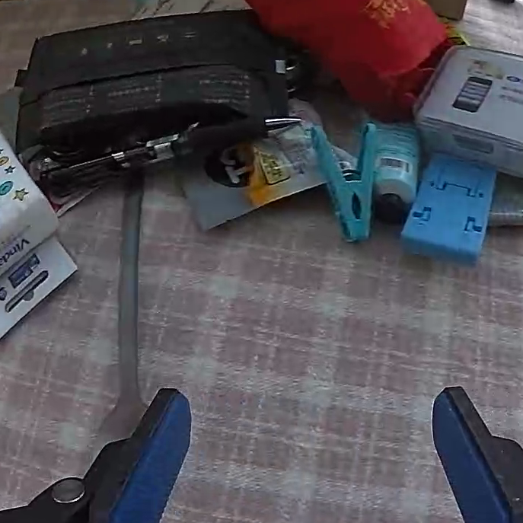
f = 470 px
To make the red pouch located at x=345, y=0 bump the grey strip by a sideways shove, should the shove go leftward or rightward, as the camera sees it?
leftward
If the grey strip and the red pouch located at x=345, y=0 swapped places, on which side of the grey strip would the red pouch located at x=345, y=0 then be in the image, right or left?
left
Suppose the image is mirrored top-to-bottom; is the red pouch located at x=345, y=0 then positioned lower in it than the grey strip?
yes
